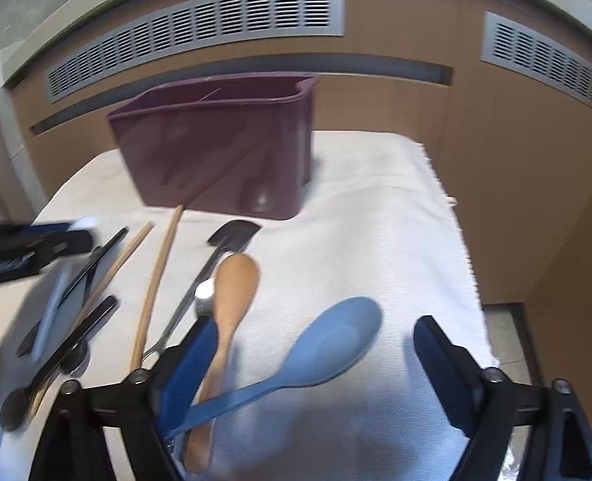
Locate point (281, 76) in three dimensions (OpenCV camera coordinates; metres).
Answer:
(-0.015, -0.143, 0.210)

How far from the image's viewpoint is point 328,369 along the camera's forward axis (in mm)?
132

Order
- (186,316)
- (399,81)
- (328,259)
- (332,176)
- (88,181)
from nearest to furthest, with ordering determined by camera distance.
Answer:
(186,316) → (328,259) → (332,176) → (399,81) → (88,181)

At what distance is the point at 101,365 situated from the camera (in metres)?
0.135

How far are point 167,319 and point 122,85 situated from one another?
41.9cm

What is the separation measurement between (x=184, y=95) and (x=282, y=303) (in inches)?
8.83

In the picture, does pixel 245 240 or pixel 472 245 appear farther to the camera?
pixel 472 245

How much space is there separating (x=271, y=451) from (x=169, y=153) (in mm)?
219

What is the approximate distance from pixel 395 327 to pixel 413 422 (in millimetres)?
55

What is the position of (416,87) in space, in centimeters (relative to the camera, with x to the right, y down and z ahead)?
(15.7, -20.6, 30.1)

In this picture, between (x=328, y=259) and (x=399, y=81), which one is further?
(x=399, y=81)

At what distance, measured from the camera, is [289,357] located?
0.460 ft

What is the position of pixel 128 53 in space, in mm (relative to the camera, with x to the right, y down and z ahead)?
(-272, -292, 299)

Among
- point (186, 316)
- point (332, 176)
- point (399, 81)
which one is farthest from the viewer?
point (399, 81)

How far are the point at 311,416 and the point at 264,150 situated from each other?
167 mm

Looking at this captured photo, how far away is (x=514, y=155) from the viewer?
0.327m

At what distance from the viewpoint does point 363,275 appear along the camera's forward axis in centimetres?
17.3

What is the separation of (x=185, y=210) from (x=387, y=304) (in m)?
0.196

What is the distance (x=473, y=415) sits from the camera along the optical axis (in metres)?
0.054

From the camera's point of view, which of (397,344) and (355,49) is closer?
(397,344)

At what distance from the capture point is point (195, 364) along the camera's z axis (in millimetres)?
88

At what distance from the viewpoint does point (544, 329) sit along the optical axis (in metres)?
0.468

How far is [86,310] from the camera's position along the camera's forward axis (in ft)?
0.543
